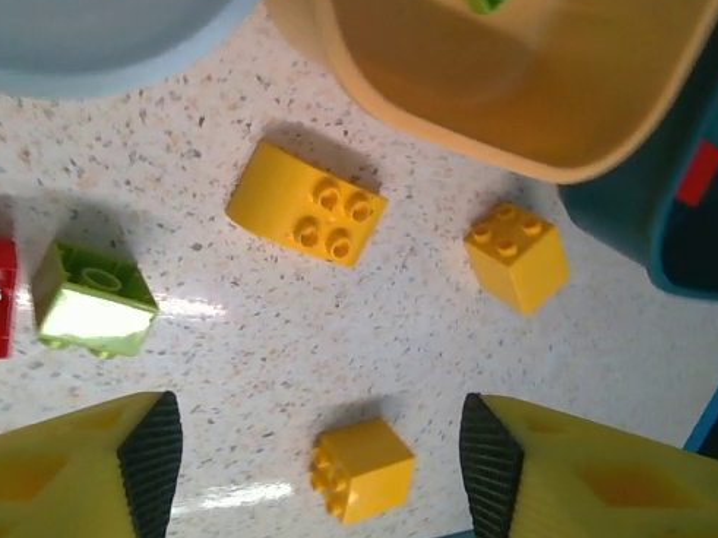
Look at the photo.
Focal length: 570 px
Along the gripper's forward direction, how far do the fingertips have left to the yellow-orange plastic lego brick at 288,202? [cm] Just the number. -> 11.7
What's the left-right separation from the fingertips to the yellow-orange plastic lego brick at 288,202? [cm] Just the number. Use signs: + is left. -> 1.2
